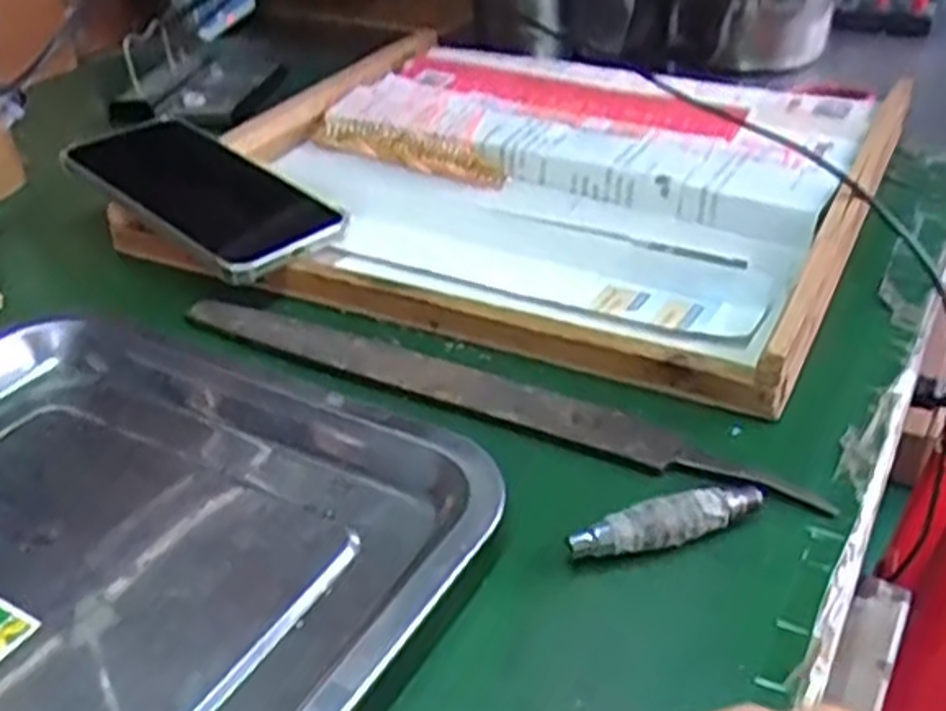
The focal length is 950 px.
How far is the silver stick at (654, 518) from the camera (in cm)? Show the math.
Edge pixels: (567, 543), (764, 501)
True span: about 7.0 cm
Span in pixels = sqrt((764 - 567)^2 + (543 - 501)^2) = 201 px
Depth = focal length * true span / span in pixels = 950 * 7.0 / 201 = 33.1 cm
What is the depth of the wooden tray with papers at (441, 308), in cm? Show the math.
Edge pixels: (108, 207), (800, 379)
True span: about 41.8 cm
Span in pixels = sqrt((800 - 108)^2 + (379 - 207)^2) = 713 px
Depth = focal length * true span / span in pixels = 950 * 41.8 / 713 = 55.7 cm
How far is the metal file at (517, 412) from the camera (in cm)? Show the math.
Edge pixels: (191, 306), (835, 506)
True span: about 28.6 cm
Span in pixels = sqrt((835 - 191)^2 + (506 - 306)^2) = 674 px
Depth = focal length * true span / span in pixels = 950 * 28.6 / 674 = 40.3 cm
